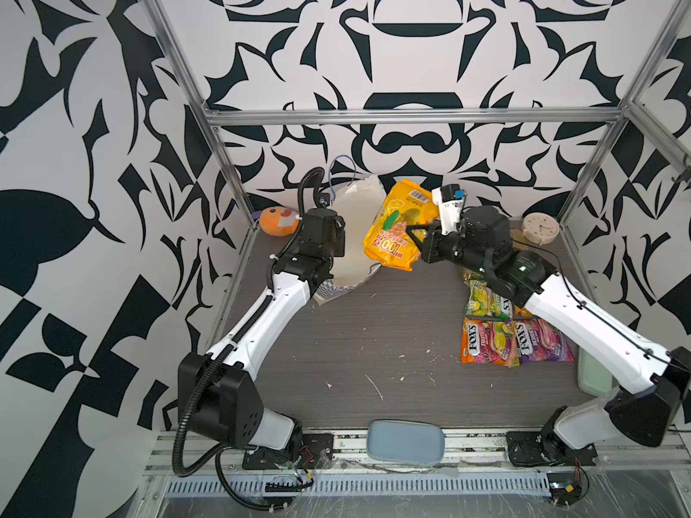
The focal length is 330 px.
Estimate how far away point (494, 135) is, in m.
1.023
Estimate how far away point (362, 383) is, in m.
0.858
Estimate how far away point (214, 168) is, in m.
1.037
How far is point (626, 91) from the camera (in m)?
0.913
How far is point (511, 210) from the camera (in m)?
1.248
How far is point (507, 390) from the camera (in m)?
0.845
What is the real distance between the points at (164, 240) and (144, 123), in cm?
27.1
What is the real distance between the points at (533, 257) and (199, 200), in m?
0.922
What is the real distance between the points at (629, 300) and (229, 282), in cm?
125.8
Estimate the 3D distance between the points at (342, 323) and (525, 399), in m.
0.532
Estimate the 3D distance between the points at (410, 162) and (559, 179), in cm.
53.0
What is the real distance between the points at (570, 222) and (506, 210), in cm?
24.9
